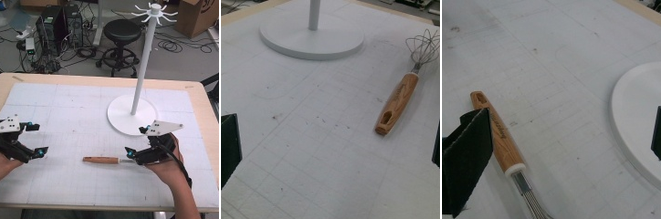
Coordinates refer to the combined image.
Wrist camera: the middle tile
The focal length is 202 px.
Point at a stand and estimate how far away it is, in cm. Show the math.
Pixel: (313, 35)
Opposite edges: (259, 30), (361, 30)
Size in the image = 361 - 259 = 102 px
Real size ≈ 20.9 cm
Depth = focal length · real size / size in the image = 202 · 20.9 / 102 = 41.4 cm
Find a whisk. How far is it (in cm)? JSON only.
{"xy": [406, 84], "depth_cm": 28.0}
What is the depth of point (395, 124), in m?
0.255
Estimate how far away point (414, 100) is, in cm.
29.3
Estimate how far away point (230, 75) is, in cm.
29.3
